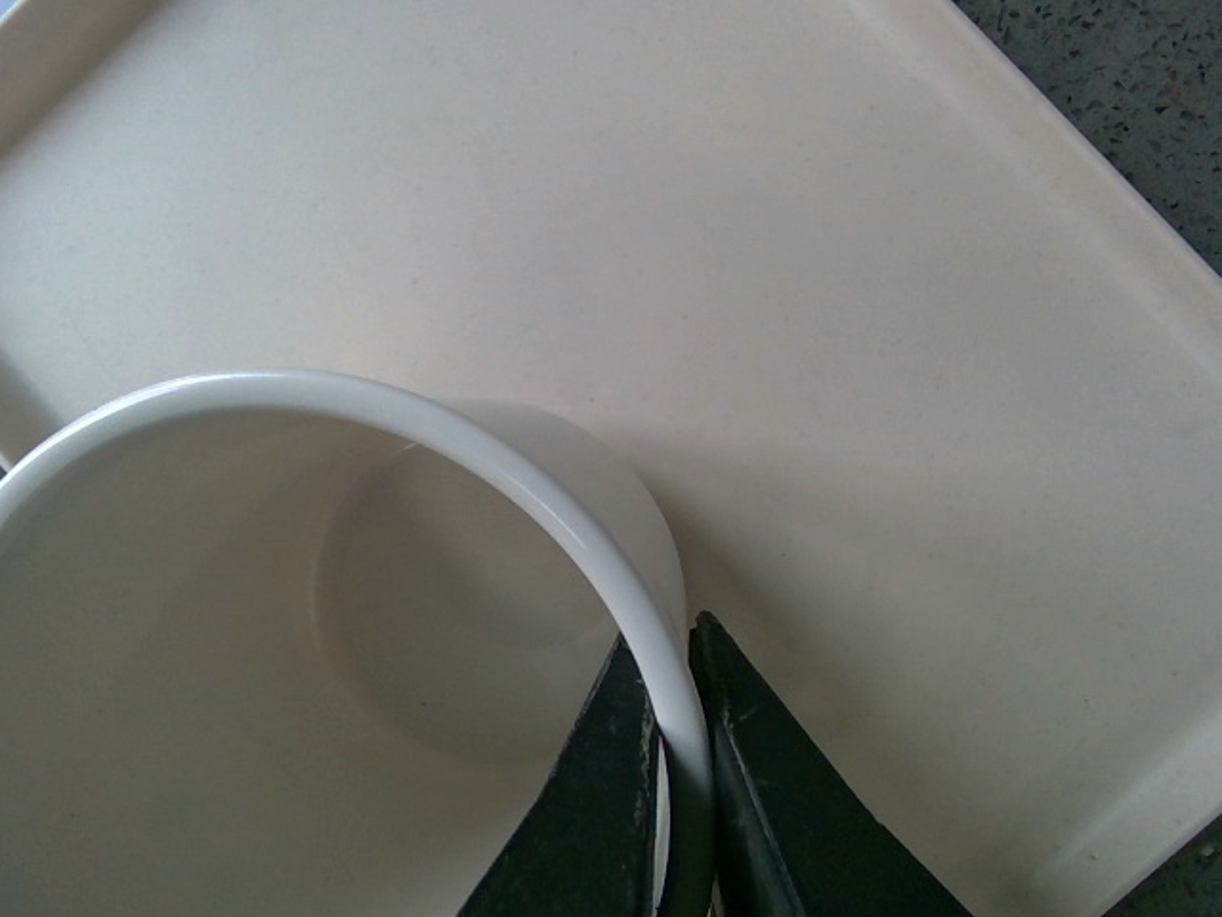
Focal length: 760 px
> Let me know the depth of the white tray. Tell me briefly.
16.9 cm.
